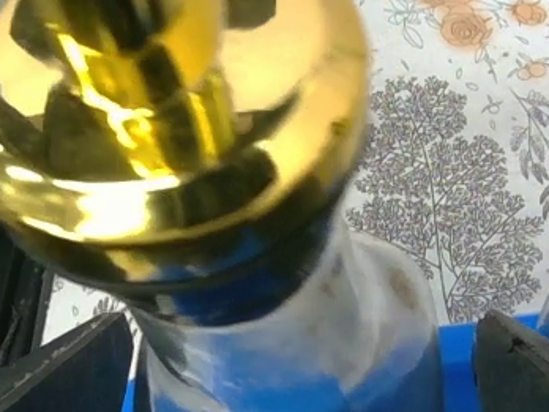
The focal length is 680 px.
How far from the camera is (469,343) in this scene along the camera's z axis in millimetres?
223

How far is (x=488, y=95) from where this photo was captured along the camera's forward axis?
1.244 feet

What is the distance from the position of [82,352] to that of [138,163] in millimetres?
73

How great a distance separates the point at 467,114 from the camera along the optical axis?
0.375m

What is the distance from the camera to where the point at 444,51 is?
40.2 centimetres

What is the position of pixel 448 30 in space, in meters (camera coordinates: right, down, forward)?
(0.105, -0.105, 0.410)

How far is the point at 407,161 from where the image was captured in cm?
36.7

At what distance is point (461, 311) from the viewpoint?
12.44 inches

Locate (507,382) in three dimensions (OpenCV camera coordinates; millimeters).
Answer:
(43, 32, 122)

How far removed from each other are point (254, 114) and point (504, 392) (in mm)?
88

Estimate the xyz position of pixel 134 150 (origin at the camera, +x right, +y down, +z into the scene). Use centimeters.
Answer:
(-1.2, -0.5, 5.8)

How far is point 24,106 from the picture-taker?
5.9 cm

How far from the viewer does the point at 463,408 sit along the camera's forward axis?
0.259 metres

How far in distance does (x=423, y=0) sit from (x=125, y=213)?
40.5cm

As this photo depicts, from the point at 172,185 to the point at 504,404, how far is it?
0.091 m

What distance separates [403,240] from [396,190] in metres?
0.031

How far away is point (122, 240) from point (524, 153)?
1.089 feet

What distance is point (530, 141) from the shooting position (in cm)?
35.8
